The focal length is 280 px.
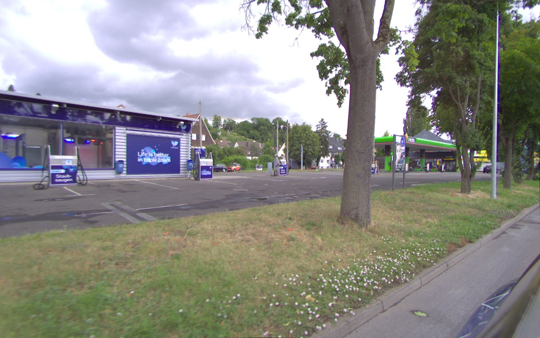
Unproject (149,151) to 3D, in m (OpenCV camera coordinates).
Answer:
(-7.44, -0.90, 17.76)

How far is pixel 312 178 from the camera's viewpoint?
2026 centimetres

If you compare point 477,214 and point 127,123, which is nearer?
point 477,214

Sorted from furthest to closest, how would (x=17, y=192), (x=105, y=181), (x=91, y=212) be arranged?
(x=105, y=181)
(x=17, y=192)
(x=91, y=212)

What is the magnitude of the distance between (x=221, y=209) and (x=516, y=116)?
56.6ft

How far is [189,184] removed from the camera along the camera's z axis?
51.2 feet

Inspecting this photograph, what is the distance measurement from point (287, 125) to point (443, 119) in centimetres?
3091

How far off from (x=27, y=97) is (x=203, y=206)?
36.5 ft

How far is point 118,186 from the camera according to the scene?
13731mm

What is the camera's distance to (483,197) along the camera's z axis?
35.7ft

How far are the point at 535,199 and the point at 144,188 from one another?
57.7 feet

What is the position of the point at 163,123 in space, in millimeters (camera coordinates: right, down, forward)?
(-6803, -2671, 18407)

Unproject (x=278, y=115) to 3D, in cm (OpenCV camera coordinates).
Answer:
(109, -420, 2446)

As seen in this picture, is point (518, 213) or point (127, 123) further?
point (127, 123)

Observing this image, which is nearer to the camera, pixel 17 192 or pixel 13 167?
pixel 17 192

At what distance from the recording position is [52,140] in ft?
56.8

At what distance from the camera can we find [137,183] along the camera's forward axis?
588 inches

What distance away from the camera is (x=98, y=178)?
15.7 m

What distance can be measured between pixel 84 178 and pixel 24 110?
4.06 metres

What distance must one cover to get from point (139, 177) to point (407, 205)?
596 inches

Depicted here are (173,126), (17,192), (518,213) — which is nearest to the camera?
(518,213)

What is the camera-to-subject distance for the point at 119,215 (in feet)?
22.4

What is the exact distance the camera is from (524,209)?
31.3 ft
